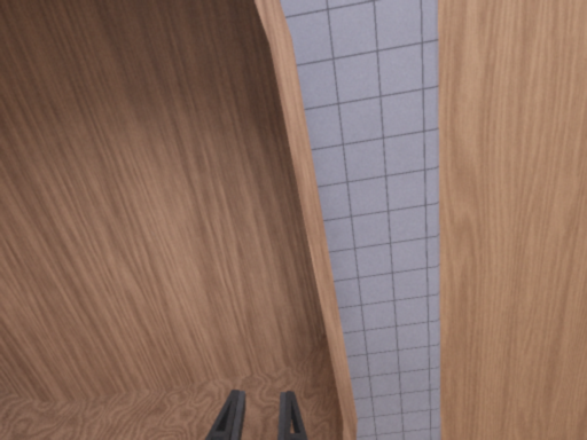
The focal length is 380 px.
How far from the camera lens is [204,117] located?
0.167 m

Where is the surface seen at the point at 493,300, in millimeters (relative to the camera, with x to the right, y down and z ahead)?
(617, 249, 1177)

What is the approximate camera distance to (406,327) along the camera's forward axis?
0.725 feet

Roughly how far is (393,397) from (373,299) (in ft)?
0.260

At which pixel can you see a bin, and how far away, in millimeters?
(161, 225), 189 millimeters

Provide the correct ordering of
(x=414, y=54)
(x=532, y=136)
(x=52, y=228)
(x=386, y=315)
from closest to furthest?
(x=414, y=54) → (x=52, y=228) → (x=386, y=315) → (x=532, y=136)

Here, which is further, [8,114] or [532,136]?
[532,136]

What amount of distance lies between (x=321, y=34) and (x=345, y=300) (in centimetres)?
13.5

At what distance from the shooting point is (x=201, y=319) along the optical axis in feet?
0.701

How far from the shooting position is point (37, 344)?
0.221 m

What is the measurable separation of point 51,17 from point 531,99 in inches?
41.20

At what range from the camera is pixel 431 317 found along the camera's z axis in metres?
0.218

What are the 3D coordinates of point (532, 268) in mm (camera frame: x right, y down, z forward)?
(707, 144, 1129)

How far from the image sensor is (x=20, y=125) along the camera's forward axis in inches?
6.61

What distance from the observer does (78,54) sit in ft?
0.512

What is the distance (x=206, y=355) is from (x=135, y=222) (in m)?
0.091

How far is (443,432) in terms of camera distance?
1433 millimetres
